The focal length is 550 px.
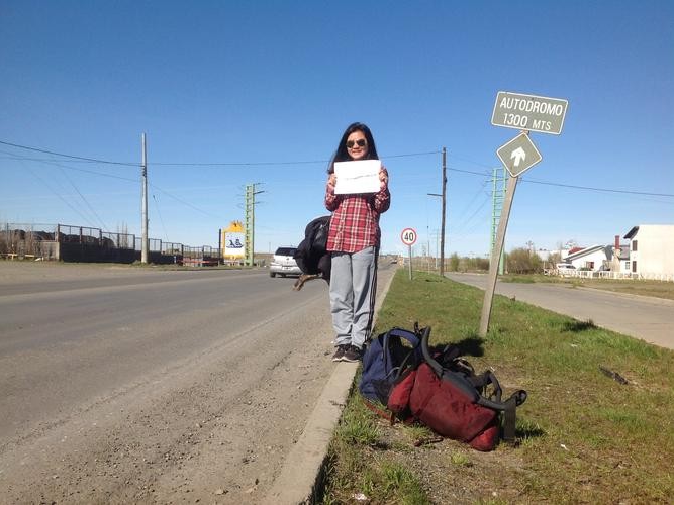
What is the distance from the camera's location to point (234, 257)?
63.8 m

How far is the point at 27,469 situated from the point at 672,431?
12.2 feet

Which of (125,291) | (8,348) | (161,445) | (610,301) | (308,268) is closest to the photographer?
(161,445)

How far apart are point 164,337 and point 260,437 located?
4159 mm

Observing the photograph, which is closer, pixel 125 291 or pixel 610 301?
pixel 125 291

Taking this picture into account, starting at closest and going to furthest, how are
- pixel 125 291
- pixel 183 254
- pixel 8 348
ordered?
1. pixel 8 348
2. pixel 125 291
3. pixel 183 254

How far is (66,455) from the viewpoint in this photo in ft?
9.69

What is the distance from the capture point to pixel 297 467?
8.22ft

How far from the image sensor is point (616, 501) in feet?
8.12

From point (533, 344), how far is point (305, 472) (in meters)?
4.61

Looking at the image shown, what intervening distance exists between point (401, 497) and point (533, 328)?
6072 millimetres

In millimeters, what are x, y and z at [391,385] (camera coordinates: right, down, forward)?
(345, 841, 3451)

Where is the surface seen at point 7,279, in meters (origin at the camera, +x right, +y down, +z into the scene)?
(-11.39, 0.93, 18.86)

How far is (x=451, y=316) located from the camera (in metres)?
9.21

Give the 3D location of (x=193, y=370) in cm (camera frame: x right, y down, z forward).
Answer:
(-135, 111, 512)

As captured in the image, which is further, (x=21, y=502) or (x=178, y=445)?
(x=178, y=445)

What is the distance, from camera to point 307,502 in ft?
7.27

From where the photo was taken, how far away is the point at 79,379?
15.4ft

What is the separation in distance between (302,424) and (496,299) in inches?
443

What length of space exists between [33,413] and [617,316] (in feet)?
41.2

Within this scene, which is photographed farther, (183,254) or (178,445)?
(183,254)

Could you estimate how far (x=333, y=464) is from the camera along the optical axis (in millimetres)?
2674

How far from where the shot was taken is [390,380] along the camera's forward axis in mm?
3471
